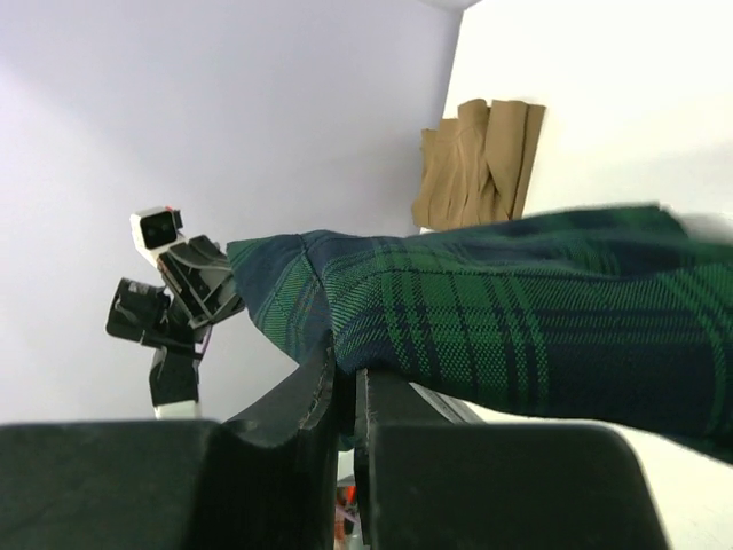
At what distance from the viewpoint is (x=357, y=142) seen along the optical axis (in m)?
0.915

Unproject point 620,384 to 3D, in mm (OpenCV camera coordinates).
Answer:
(79, 33, 141)

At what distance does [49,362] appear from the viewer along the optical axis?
0.827m

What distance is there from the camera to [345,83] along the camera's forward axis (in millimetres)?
879

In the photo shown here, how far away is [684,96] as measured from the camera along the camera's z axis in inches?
17.72

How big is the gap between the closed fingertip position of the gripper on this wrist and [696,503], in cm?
42.7

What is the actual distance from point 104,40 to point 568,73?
2.390 feet

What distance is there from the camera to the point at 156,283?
2.799 ft

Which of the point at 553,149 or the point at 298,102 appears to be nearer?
the point at 553,149

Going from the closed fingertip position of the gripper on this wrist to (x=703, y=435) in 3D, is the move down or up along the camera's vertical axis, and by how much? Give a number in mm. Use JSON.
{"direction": "down", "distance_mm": 35}

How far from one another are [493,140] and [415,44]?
1.181 ft

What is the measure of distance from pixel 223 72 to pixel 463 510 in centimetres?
90.7

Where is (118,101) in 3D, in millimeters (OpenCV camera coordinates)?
(-428, -302, 765)

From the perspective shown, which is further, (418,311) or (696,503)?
(696,503)

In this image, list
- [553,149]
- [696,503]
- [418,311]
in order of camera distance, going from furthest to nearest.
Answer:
1. [553,149]
2. [696,503]
3. [418,311]

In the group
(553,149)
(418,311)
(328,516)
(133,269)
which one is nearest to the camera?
(328,516)

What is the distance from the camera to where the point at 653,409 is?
0.487ft

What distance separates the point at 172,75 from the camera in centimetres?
78.2

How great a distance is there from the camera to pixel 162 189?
0.819 meters

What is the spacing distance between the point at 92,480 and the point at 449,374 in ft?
0.341

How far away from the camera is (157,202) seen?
0.821 m

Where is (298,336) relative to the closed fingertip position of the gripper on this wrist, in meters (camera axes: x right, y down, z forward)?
(-0.021, 0.002, 0.019)

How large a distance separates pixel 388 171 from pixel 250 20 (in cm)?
37.8

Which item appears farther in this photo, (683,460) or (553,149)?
(553,149)

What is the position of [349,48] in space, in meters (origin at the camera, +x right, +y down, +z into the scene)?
(-0.036, -0.442, 0.867)

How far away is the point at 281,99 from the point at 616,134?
1.917ft

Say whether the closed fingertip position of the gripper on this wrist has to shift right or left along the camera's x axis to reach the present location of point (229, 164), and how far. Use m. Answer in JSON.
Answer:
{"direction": "left", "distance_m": 0.256}
